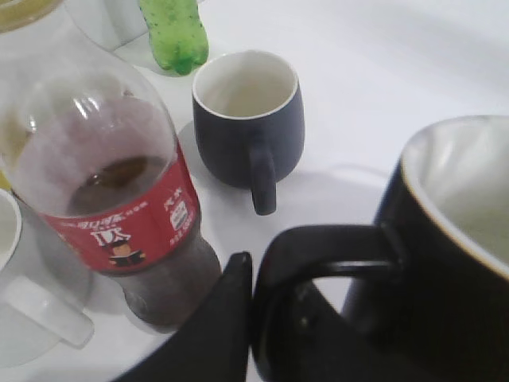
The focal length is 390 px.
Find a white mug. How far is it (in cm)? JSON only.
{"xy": [32, 302], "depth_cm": 20.8}
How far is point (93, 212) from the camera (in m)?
0.139
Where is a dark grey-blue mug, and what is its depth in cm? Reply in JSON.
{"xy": [250, 119], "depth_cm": 25.7}
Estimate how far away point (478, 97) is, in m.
0.377
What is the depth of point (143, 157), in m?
0.143
